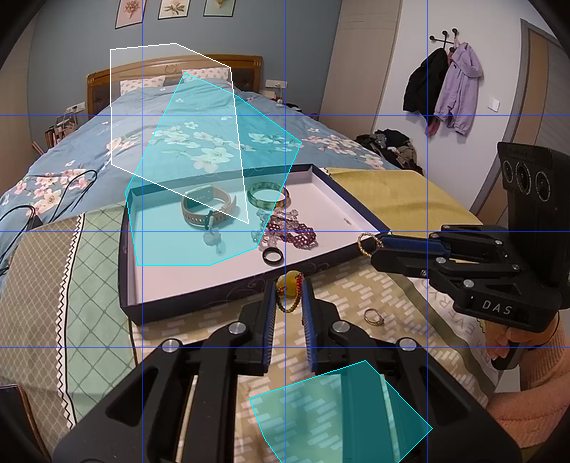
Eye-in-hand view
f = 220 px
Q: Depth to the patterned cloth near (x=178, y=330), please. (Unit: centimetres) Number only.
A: 15.5
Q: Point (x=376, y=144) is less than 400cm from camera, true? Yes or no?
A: yes
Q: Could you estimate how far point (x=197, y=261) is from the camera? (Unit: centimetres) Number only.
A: 21.4
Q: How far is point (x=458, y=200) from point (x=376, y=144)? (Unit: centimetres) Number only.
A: 80.1
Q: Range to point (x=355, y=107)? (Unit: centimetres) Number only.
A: 197.8
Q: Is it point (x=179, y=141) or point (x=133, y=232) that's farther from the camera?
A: point (x=179, y=141)
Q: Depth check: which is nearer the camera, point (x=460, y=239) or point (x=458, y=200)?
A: point (x=460, y=239)
